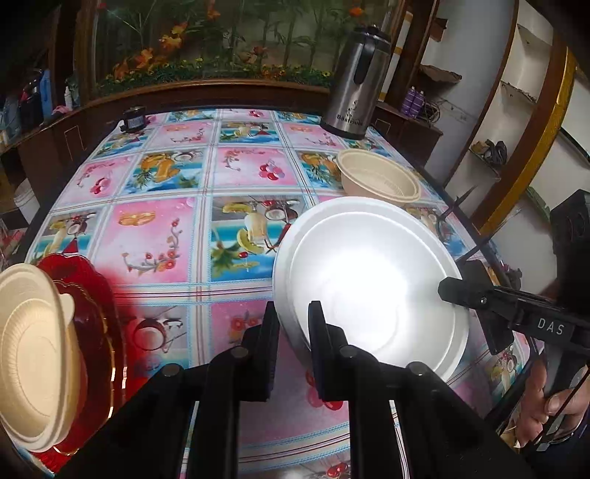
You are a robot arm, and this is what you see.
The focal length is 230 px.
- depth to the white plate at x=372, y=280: 0.182 m.
